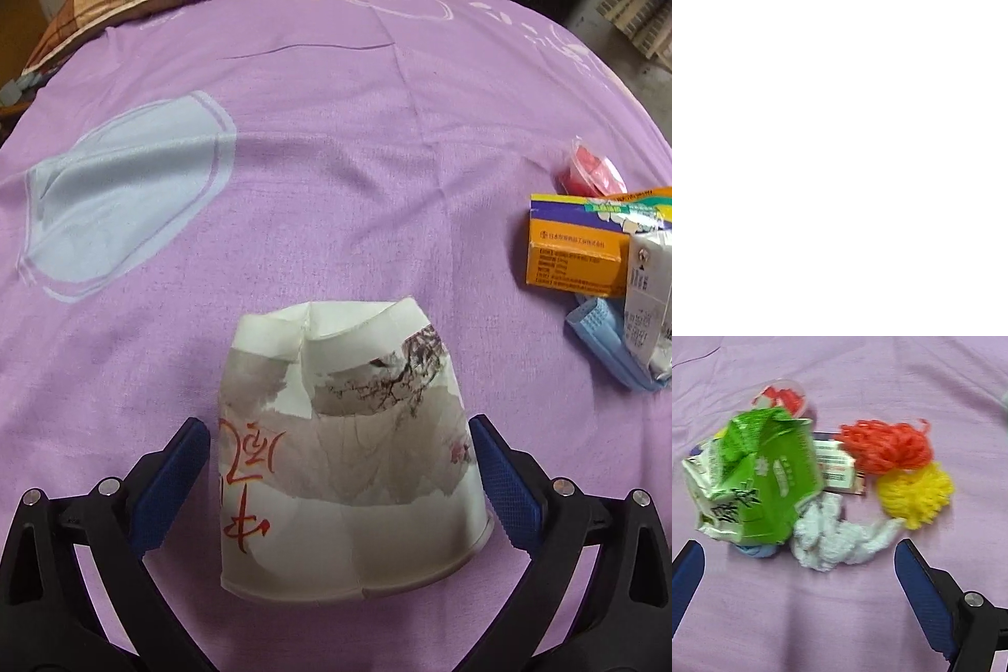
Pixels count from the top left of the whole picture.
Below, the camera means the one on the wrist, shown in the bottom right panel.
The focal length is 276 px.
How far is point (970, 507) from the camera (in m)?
0.192
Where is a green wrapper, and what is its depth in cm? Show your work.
Pixel: (760, 479)
Opposite edges: (740, 413), (768, 546)
Size in the image = sqrt((768 - 740)^2 + (546 - 413)^2) = 136 px
True size ≈ 8.8 cm
Depth = focal length * true size / size in the image = 276 * 8.8 / 136 = 17.9 cm
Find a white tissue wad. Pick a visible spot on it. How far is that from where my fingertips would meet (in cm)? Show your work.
Where the fingertips would meet: pixel (802, 547), depth ≈ 12.9 cm
White tissue wad: pixel (836, 536), depth ≈ 18.2 cm
Forward = object depth - fingertip depth = 18.2 - 12.9 = 5.3 cm
Right of the fingertips ≈ 2.3 cm
Down from the fingertips ≈ 0.8 cm
Total distance = sqrt(forward^2 + right^2 + down^2) = sqrt(5.3^2 + 2.3^2 + 0.8^2) = 5.8 cm
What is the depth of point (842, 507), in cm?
22.2
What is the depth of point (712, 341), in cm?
38.6
